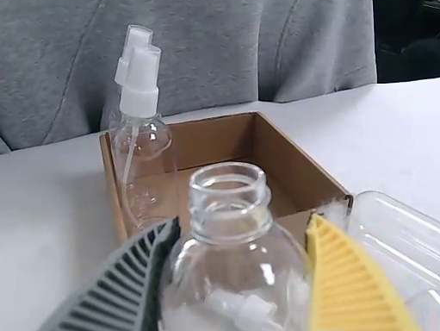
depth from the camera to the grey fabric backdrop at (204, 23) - 16.4 in
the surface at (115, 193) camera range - 10.2 in
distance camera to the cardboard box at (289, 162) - 13.3 in
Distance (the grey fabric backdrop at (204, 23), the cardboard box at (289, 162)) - 7.4 in
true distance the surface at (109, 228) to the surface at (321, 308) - 9.9 in
